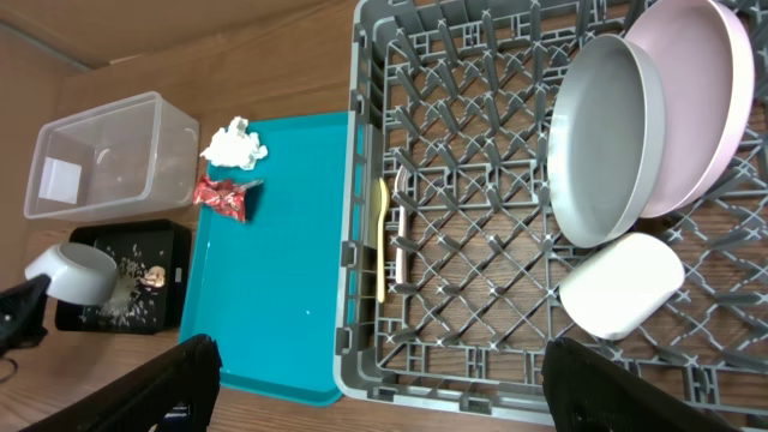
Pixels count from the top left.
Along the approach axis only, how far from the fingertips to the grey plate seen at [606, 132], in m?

Approximately 0.283 metres.

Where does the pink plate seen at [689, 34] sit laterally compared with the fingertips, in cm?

Right by 24.6 centimetres.

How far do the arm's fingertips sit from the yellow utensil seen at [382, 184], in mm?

Approximately 418 millimetres.

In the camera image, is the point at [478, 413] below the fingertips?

Yes.

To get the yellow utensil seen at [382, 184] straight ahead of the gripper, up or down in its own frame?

Down.

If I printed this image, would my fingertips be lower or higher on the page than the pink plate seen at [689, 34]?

Lower.

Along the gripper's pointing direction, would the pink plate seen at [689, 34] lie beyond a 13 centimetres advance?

Yes.

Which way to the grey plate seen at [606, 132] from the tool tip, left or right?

Right.

